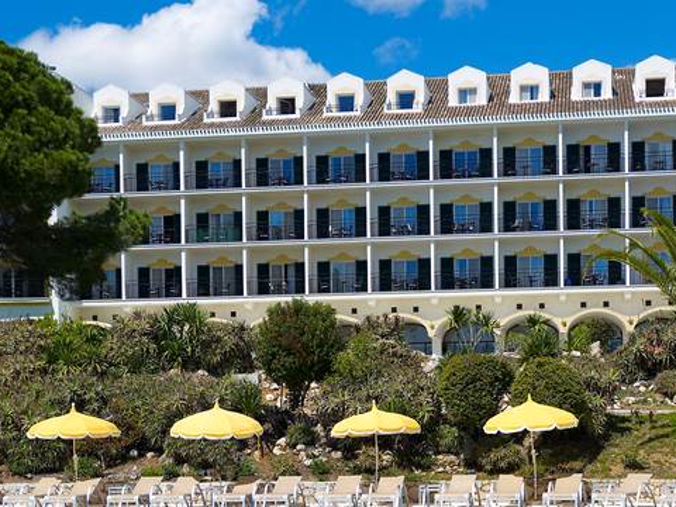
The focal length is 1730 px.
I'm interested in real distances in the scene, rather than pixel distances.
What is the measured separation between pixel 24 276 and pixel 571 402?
59.7 ft

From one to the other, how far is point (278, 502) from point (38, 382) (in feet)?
33.2

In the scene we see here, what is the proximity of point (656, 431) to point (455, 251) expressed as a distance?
31.1 m

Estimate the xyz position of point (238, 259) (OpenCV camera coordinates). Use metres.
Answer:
(-3.63, 0.23, 63.67)

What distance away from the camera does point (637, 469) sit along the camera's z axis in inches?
1139

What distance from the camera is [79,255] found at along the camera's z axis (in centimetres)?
4175

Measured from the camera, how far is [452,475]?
97.6 ft

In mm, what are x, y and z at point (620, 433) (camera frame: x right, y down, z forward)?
(5012, 3185, 30527)

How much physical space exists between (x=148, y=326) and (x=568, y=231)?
20392 millimetres

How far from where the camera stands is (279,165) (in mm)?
63274

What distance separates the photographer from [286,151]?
6279 cm

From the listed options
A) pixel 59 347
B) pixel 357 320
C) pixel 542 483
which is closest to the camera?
pixel 542 483

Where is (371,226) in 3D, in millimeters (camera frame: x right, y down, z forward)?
(1196, -981, 61810)

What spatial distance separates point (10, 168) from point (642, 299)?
84.8 feet

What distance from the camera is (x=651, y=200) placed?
6002cm

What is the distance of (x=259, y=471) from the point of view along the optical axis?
30773mm

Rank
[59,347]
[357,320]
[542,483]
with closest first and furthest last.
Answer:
1. [542,483]
2. [59,347]
3. [357,320]

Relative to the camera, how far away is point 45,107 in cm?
4137

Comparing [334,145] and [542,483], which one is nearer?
[542,483]

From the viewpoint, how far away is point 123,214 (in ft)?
146

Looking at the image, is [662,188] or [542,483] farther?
[662,188]

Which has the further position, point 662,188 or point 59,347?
point 662,188

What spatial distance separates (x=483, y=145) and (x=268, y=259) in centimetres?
900
